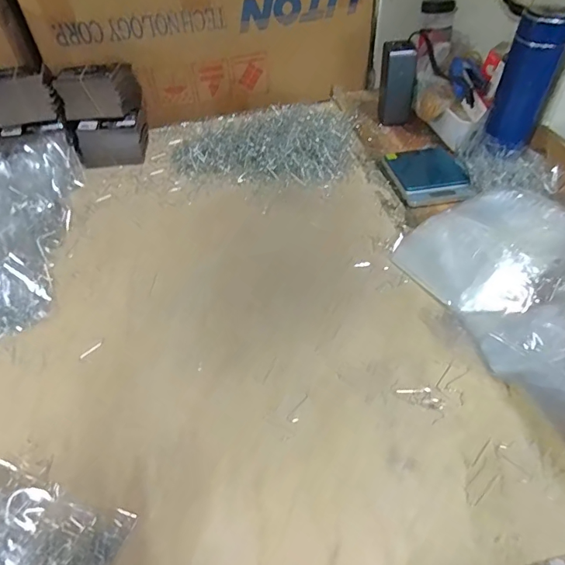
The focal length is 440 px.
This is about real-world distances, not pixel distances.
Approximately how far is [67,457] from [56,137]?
1.643ft

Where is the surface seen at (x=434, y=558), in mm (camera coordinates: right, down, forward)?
(120, 217, 346)

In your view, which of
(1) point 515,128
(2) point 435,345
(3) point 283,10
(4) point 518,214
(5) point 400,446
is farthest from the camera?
(3) point 283,10

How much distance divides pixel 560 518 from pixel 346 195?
1.502 ft

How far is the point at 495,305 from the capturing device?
0.487 metres

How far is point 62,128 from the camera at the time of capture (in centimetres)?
69.6

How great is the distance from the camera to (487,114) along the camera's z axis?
25.45 inches

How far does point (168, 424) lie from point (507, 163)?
0.563m

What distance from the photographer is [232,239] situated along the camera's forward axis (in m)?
0.602

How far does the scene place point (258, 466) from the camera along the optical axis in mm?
397

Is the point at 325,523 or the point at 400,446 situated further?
the point at 400,446

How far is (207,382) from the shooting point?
45.4cm

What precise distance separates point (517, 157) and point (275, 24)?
44.5cm

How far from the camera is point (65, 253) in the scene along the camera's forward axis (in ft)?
1.938

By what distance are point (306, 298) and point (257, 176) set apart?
0.255 metres

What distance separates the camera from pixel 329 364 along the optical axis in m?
0.464

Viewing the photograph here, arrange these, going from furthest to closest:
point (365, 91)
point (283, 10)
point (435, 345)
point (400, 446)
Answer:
point (365, 91), point (283, 10), point (435, 345), point (400, 446)

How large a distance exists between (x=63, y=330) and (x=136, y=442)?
0.175m

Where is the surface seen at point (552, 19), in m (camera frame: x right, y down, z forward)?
(0.323, -0.314, 0.525)

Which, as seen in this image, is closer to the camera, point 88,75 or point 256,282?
point 256,282

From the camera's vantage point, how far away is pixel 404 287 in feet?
1.730

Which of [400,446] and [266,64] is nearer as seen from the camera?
[400,446]

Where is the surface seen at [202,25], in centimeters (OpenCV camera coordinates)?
(-13.0, -41.5, 71.2)
